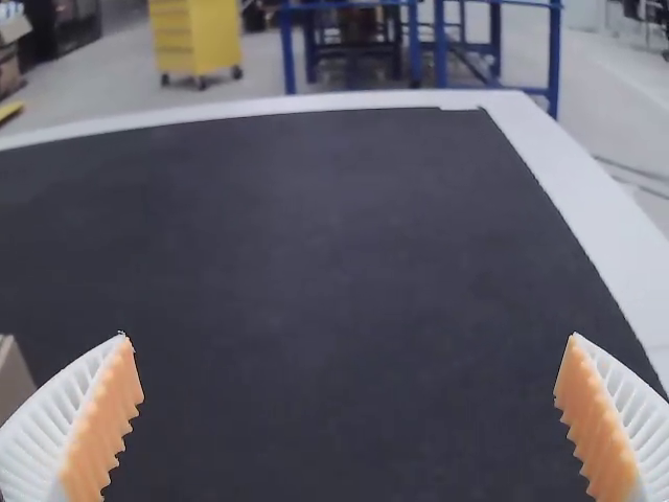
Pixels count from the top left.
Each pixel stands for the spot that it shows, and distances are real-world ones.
distance from pixel (633, 146) to pixel (619, 146) is roughly 0.1m
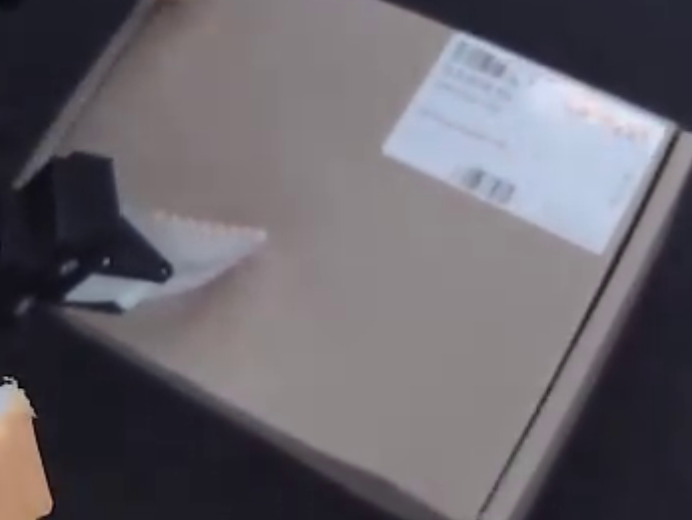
distance from pixel (669, 317) to pixel (98, 347) is roughly 0.2m
